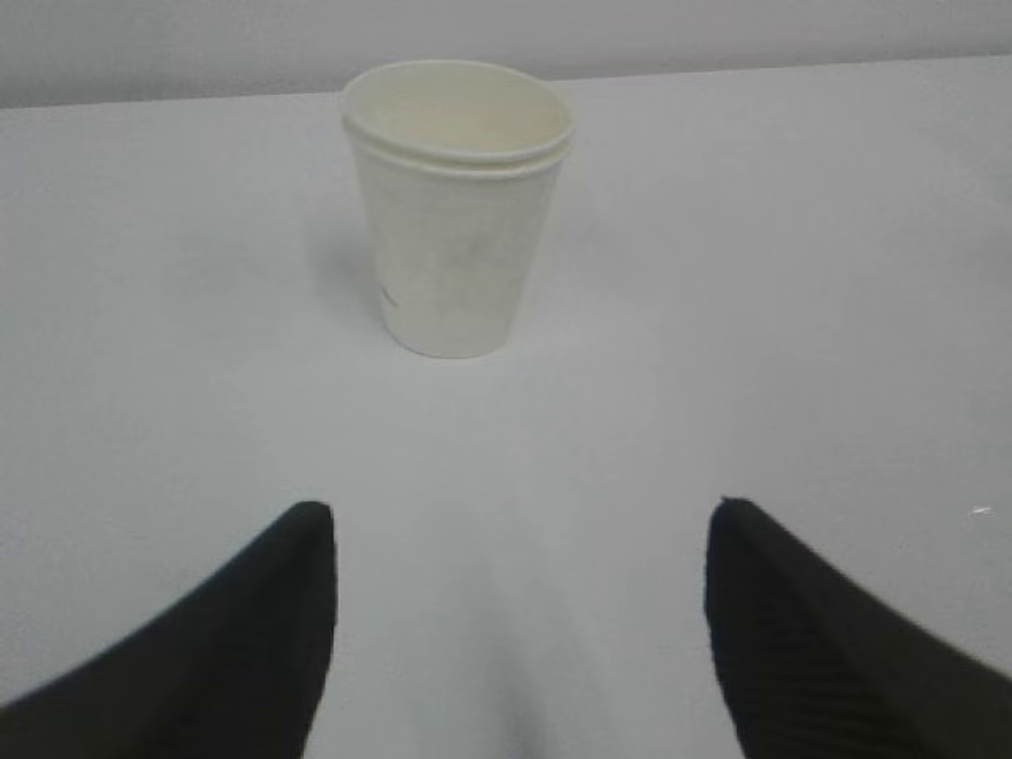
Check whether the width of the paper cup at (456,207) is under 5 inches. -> yes
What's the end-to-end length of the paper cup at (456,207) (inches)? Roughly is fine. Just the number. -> 4
